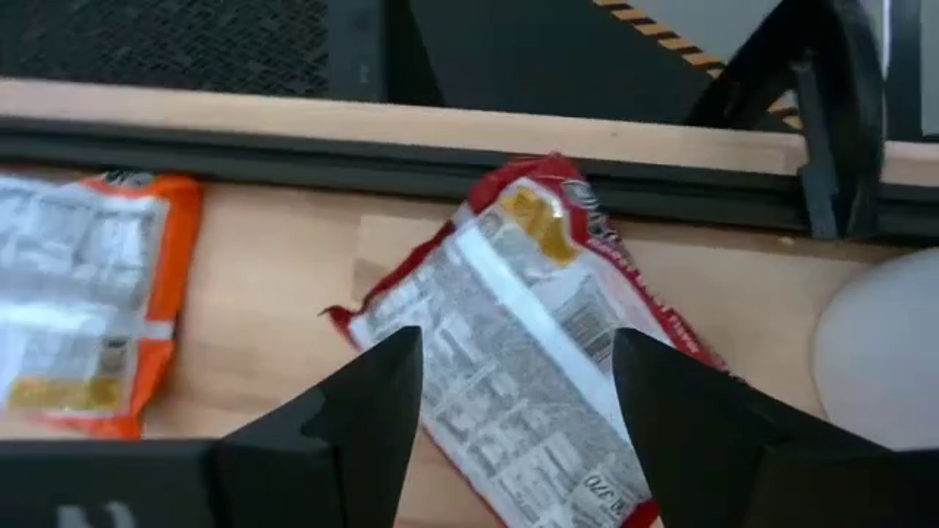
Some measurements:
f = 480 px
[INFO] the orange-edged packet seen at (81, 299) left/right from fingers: 17 centimetres to the left
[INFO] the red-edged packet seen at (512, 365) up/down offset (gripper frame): 3 centimetres down
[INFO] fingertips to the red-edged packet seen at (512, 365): 5 centimetres
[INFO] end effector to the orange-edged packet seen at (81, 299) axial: 8 centimetres
